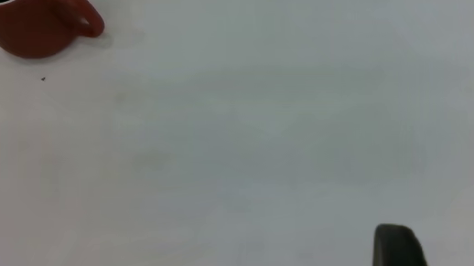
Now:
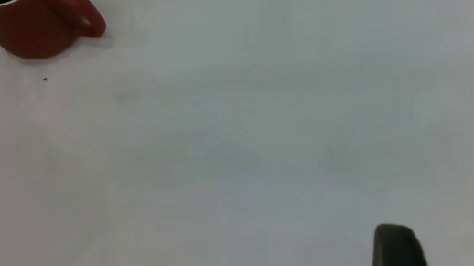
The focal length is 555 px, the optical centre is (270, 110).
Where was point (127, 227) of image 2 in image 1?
[125, 226]
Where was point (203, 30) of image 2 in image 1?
[201, 30]
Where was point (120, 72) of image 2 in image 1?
[118, 72]
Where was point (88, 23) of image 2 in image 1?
[86, 23]
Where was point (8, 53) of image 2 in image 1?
[6, 53]
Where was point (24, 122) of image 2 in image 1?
[22, 122]
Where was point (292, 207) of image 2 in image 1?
[290, 206]
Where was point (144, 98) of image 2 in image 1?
[142, 98]
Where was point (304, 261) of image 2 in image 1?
[302, 261]
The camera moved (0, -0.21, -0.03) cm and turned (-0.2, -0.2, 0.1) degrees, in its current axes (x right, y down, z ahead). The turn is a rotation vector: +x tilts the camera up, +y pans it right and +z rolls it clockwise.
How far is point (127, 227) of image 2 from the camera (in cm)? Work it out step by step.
In image 1: (125, 226)
Lens distortion: small
Without the rotation = (125, 226) rotated by (0.2, 0.2, -0.1) degrees = (127, 224)
Parallax in y = 224 − 227 = -3 px, too small to triangulate
Depth by eye ≈ 49.2 cm
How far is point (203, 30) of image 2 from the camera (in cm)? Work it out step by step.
In image 1: (201, 30)
Lens distortion: small
Without the rotation = (201, 30) rotated by (0.2, 0.2, -0.1) degrees = (203, 28)
Parallax in y = 28 − 30 = -2 px, too small to triangulate
Depth by eye ≈ 59.1 cm
